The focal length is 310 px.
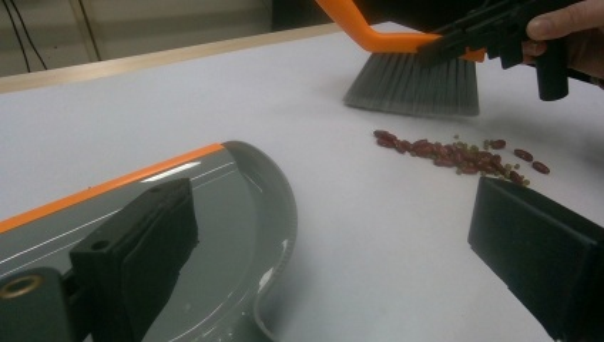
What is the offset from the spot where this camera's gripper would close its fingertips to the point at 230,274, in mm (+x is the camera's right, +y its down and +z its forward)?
(-50, 50, 60)

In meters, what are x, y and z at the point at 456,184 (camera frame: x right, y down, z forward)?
(0.127, 0.011, 0.254)

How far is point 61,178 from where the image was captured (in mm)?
216

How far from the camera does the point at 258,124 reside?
29.5 cm

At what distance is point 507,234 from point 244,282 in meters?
0.133

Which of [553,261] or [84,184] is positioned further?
[84,184]

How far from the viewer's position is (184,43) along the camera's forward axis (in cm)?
148.6

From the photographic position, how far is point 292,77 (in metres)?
0.386

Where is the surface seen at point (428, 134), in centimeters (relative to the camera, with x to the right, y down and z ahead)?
(12.6, -3.7, 31.0)

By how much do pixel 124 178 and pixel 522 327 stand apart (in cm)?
26.2

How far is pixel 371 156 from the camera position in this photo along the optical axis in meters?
0.274

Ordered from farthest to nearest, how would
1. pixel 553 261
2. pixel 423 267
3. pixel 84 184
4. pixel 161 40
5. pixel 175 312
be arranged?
pixel 161 40 → pixel 84 184 → pixel 423 267 → pixel 175 312 → pixel 553 261

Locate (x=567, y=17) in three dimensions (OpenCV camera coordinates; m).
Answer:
(0.206, -0.119, 0.239)

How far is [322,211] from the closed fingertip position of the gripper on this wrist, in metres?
0.106

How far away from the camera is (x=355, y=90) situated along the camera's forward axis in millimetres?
356

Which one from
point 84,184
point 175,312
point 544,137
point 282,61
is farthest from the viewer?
point 282,61

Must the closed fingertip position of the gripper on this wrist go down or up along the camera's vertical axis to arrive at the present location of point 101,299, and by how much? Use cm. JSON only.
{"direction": "down", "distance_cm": 1.7}

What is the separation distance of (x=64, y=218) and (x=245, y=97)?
0.663 ft

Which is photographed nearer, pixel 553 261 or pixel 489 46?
pixel 553 261

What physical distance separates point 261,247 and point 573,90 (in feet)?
1.732

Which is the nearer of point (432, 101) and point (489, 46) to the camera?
point (489, 46)

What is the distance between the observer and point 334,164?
26.0 cm

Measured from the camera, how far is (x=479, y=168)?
0.273 m

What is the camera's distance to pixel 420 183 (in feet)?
0.825

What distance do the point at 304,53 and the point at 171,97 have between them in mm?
216

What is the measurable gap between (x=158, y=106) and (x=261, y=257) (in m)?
0.204

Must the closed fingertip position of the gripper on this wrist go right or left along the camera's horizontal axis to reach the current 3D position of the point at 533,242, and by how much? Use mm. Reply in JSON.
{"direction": "right", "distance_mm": 43}
